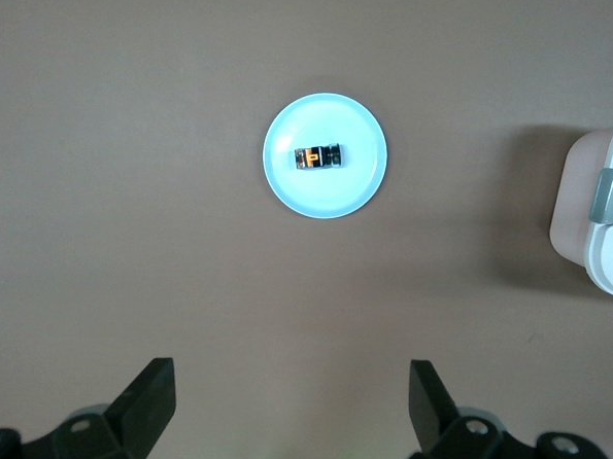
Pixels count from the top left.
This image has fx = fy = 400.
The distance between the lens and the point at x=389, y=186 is 62 cm.
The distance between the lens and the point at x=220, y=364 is 68 cm.
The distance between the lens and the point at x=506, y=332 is 64 cm.
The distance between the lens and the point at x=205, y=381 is 69 cm.
